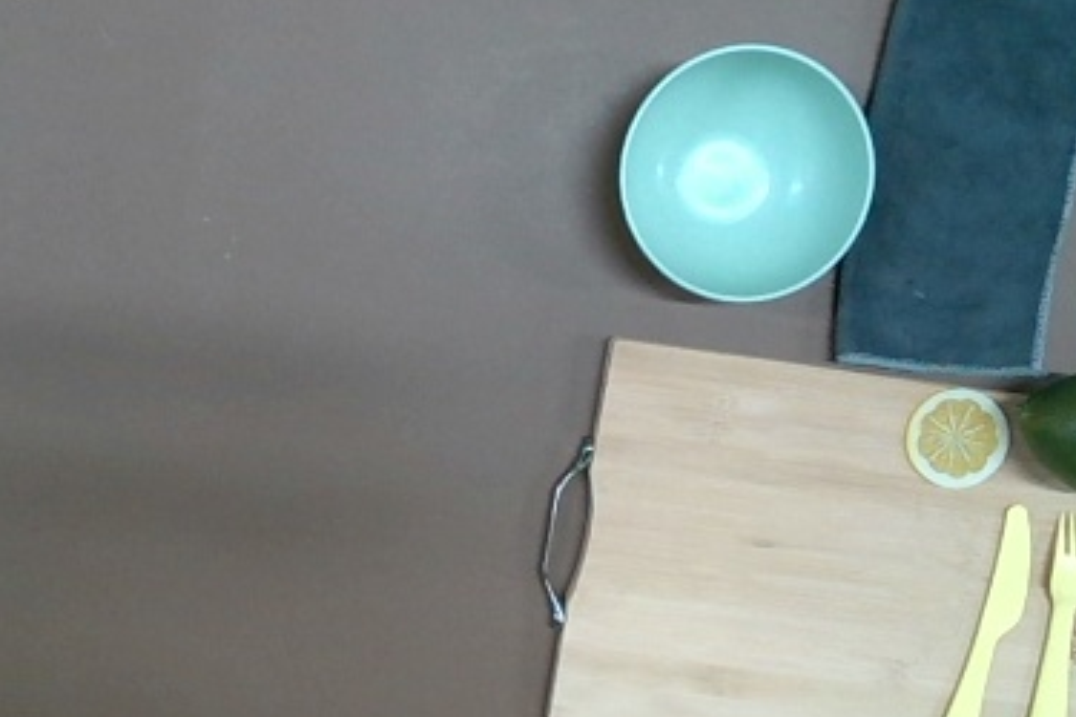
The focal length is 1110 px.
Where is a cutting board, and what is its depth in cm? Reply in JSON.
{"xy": [781, 589], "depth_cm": 64.7}
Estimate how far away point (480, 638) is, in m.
0.66
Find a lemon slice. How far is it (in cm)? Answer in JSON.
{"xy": [954, 431], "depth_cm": 63.1}
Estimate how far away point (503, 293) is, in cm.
63.7
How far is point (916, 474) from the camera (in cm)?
63.7
